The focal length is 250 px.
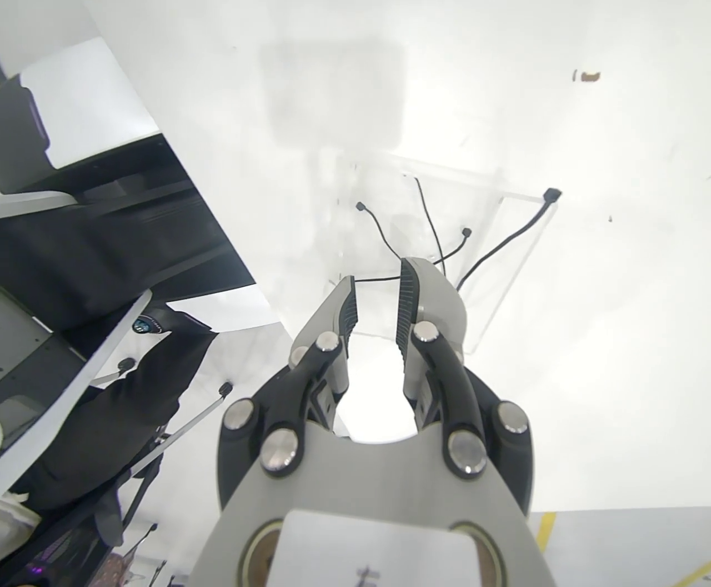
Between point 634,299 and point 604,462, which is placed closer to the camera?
point 634,299

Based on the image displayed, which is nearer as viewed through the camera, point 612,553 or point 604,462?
point 604,462

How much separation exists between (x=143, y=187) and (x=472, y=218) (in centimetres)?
62.9

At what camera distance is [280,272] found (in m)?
0.175

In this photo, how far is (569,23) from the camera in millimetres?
105

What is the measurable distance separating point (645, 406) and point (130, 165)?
80.6 cm

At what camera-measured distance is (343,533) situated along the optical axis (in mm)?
45

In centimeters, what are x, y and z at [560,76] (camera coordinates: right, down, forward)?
(8.5, -9.1, 11.4)

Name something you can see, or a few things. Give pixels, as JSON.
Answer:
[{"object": "shallow clear tray", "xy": [504, 289]}]

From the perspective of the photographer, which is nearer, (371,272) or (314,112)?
(314,112)

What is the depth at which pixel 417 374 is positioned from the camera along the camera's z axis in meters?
0.083

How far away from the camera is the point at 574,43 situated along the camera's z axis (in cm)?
10.8

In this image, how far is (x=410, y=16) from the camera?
0.106m

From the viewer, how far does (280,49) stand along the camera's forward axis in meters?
0.114

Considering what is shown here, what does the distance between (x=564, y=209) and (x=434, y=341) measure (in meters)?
0.123

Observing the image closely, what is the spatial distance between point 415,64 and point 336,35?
0.122 ft

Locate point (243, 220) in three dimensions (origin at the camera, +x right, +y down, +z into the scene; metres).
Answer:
(-0.085, -0.034, 0.156)

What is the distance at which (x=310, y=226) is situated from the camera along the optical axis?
0.514 feet
